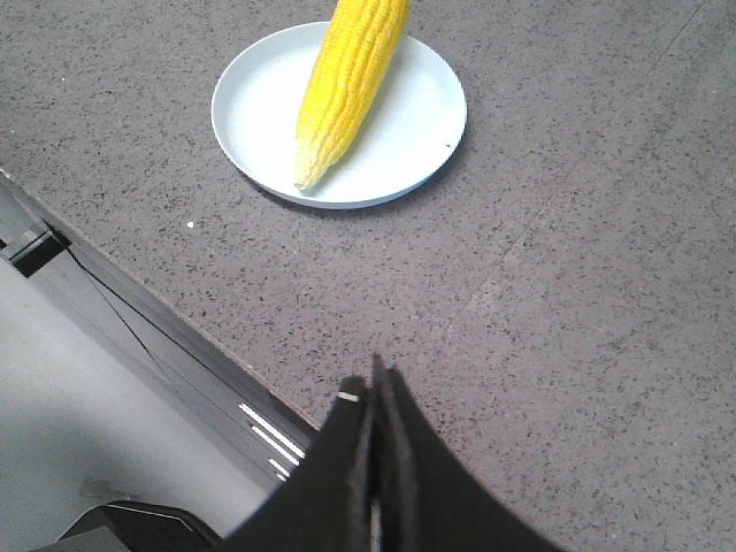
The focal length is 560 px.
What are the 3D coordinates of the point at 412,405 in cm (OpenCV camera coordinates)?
(0.8, 2.5, 9.9)

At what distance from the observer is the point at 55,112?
16.83 inches

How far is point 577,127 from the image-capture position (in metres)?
0.434

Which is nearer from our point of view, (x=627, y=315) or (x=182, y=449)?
(x=627, y=315)

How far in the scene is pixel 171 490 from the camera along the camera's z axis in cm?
106.4

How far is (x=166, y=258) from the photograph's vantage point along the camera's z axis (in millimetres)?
363

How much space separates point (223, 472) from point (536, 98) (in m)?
0.914

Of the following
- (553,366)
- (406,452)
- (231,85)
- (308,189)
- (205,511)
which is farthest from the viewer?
(205,511)

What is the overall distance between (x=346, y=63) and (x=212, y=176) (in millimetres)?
122

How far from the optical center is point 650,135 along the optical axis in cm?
43.2

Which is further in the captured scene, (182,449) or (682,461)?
(182,449)

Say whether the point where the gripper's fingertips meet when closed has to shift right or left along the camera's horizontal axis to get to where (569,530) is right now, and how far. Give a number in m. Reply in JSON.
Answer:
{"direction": "right", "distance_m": 0.100}

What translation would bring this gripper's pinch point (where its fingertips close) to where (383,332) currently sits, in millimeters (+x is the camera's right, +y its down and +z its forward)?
(9, 10, 223)

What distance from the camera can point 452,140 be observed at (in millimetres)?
400

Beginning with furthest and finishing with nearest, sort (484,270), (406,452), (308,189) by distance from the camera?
(308,189), (484,270), (406,452)

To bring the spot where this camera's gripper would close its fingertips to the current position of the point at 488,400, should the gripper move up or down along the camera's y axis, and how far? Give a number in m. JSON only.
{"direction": "down", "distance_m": 0.046}

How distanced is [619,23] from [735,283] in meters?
0.264

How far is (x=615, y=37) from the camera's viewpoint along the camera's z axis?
1.615 ft

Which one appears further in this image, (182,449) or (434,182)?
(182,449)

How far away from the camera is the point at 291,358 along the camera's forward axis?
329 mm

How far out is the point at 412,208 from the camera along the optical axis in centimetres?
38.8

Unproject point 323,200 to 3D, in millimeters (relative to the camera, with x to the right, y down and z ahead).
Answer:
(-26, -40, 365)

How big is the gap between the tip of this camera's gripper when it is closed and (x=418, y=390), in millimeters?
210

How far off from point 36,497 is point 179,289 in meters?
0.955

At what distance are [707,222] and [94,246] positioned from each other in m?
0.408

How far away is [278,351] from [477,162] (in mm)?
198

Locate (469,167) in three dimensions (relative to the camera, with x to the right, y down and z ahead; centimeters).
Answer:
(7.6, -6.9, 40.9)
